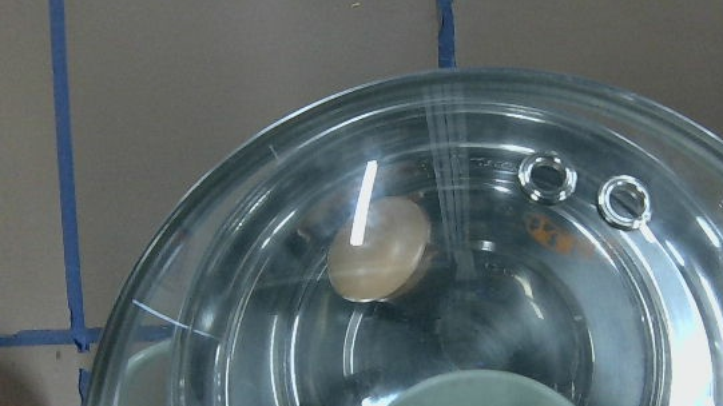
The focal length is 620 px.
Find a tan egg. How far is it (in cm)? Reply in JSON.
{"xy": [372, 259], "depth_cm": 28.6}
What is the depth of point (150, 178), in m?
0.388
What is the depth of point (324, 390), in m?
0.301
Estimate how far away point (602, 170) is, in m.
0.235
